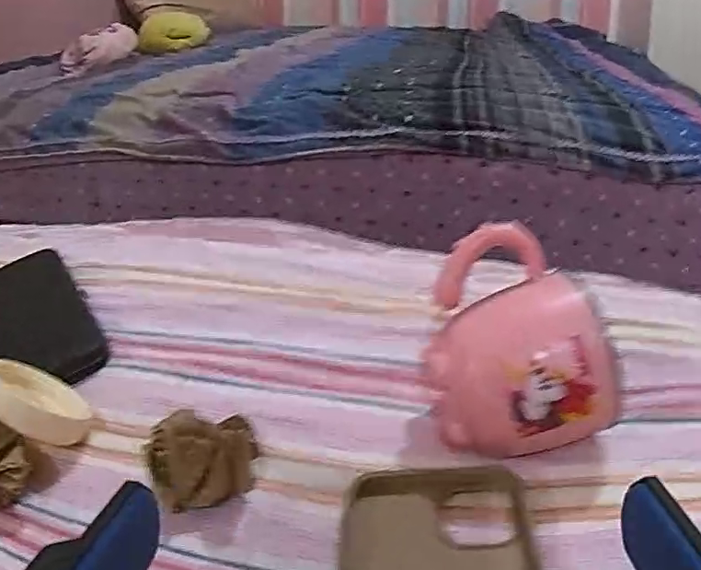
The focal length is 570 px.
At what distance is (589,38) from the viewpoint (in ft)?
7.121

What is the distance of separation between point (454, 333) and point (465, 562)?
0.096 m

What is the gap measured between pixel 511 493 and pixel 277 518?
0.101 meters

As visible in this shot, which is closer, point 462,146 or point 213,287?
point 213,287

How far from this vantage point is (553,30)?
7.306ft

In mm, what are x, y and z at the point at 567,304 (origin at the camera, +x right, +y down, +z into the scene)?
(90, 7, 224)

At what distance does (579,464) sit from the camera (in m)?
0.236

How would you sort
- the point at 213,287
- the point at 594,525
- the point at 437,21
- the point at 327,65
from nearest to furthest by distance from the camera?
the point at 594,525 → the point at 213,287 → the point at 327,65 → the point at 437,21

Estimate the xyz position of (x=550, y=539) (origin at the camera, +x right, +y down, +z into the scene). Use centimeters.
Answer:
(8.0, 10.3, 20.3)

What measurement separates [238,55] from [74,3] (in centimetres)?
107.4

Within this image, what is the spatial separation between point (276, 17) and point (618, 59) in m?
1.749

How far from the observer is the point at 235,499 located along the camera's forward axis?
231 millimetres

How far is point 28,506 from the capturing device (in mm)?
223

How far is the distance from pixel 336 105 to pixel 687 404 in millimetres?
734

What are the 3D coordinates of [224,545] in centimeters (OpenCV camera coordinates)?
(-5.3, 10.5, 21.0)

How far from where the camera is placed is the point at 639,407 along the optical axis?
0.856 ft

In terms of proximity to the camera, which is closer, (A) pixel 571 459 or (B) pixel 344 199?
(A) pixel 571 459

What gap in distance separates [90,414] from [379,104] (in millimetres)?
710

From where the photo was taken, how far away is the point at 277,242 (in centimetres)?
40.0

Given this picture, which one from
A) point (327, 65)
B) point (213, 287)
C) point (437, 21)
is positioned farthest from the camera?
point (437, 21)

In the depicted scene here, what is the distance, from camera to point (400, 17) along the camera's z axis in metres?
2.517

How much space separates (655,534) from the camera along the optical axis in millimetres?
85

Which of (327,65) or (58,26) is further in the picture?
(58,26)
